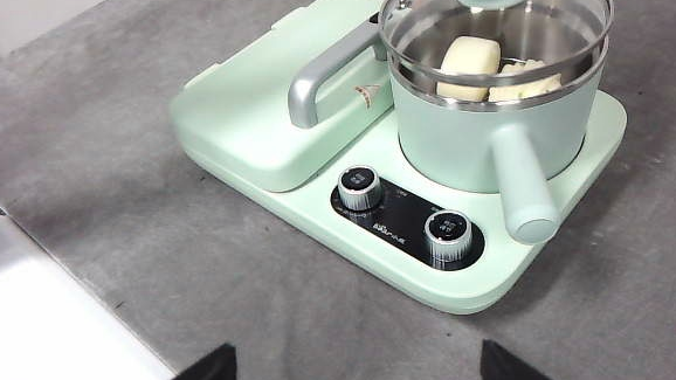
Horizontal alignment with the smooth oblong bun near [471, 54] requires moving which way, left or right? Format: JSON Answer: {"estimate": "right"}
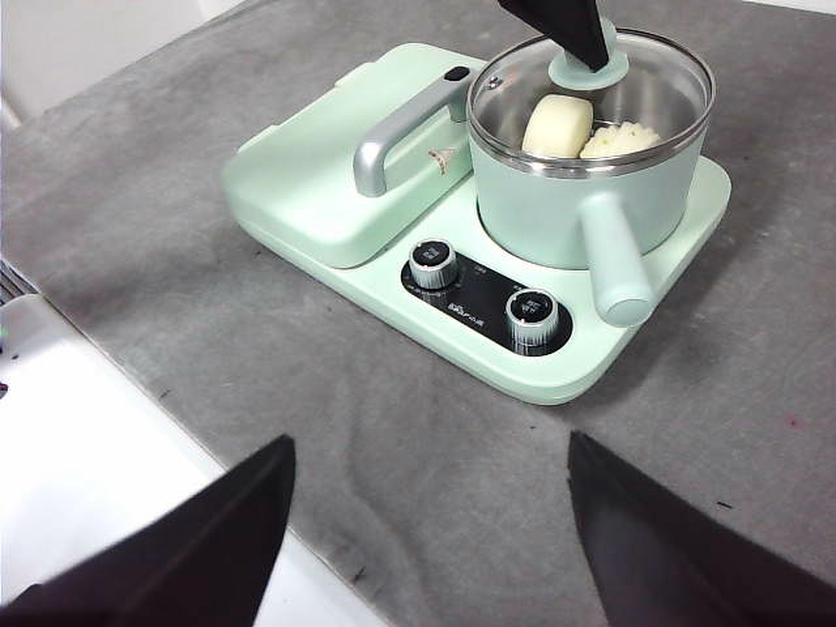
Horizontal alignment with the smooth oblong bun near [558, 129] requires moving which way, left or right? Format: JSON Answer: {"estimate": "right"}
